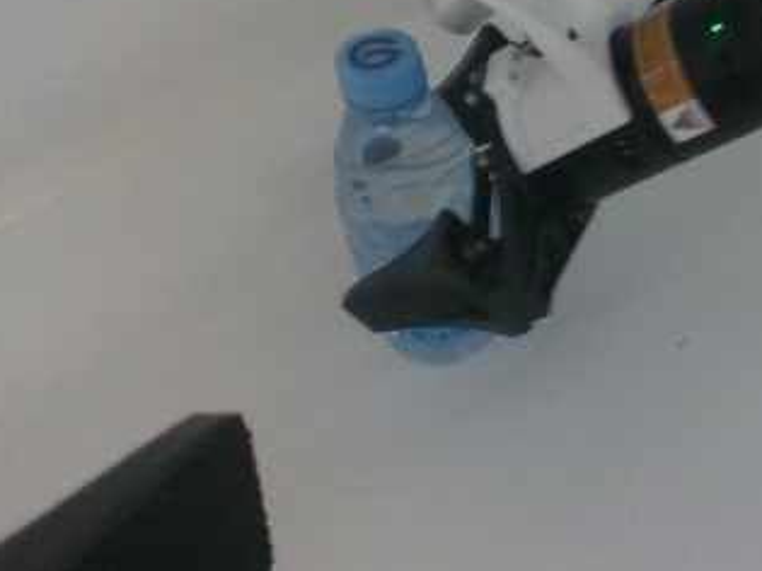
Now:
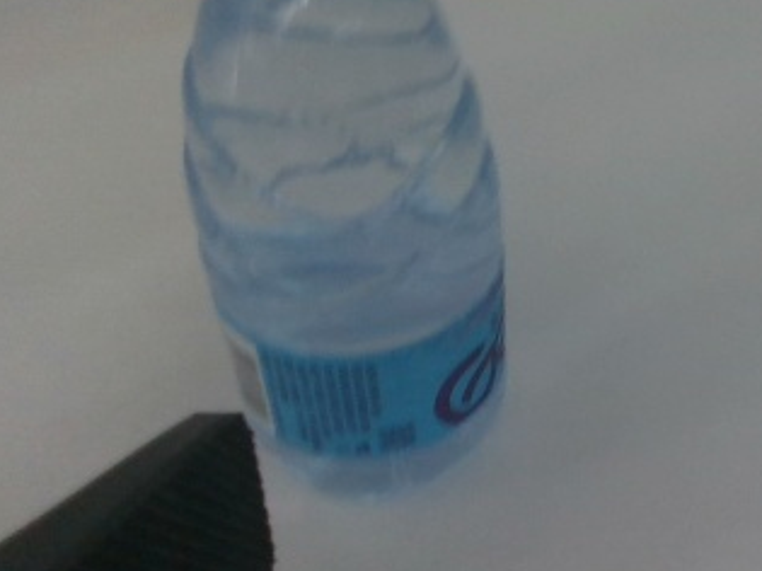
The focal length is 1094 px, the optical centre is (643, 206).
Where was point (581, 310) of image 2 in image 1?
hidden
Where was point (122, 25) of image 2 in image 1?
[228, 77]
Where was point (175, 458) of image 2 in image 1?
on the gripper
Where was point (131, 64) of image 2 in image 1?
[245, 108]
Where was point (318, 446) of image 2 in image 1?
[414, 334]
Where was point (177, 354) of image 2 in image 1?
[322, 293]
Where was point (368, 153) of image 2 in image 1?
[424, 192]
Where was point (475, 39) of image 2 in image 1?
hidden
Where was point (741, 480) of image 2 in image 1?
[647, 326]
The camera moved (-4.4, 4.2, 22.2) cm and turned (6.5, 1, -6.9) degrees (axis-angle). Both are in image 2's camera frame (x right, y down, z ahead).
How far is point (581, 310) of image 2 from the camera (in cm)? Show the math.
Match in image 1: hidden, so can't triangulate
Depth ~ 33.7 cm
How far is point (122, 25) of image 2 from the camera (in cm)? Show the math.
Match in image 1: (228, 77)
Lens distortion: small
Corrected for the turn = (228, 77) rotated by (-6.5, -1, 6.9) degrees = (221, 151)
Shift in y = 151 - 25 = 126 px
Pixels from centre = 151 - 206 = -55 px
Depth = (focal length * move down - pixels from centre * move ahead) / shift = (1094 * 4.2 - (-55) * 22.2) / 126 = (4594.8 - (-1221)) / 126 = 5815.8 / 126 = 46.2 cm
